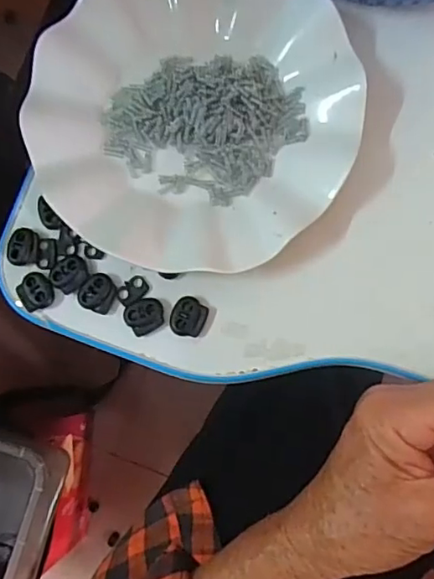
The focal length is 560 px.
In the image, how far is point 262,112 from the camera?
0.311 meters

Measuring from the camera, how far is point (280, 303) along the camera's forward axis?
305 mm

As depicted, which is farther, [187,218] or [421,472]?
[187,218]

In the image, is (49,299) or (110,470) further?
(110,470)

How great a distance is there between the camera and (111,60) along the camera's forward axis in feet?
1.084

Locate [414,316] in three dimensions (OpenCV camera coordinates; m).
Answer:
(0.105, 0.014, 0.298)

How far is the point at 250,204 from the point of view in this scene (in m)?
0.305

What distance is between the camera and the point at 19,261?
32.3 cm

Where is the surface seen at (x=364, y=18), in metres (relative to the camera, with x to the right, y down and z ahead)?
(0.087, -0.159, 0.326)

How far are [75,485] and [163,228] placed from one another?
65.9 centimetres

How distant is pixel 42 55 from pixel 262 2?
0.428 ft

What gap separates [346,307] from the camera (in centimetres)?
30.1

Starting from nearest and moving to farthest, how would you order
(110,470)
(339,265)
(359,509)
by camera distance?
1. (359,509)
2. (339,265)
3. (110,470)

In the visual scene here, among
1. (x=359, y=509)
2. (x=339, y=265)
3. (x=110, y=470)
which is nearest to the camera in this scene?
(x=359, y=509)

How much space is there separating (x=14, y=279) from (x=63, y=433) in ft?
1.830

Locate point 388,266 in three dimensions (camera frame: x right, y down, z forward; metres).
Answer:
(0.092, -0.012, 0.302)

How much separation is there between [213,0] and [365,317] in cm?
20.5

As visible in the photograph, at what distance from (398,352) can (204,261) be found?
0.113 m

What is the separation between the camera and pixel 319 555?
0.260m

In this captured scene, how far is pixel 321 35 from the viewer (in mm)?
312

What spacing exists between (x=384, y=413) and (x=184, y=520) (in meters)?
0.215

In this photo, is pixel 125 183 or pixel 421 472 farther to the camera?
pixel 125 183

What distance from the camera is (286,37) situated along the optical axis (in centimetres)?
32.1
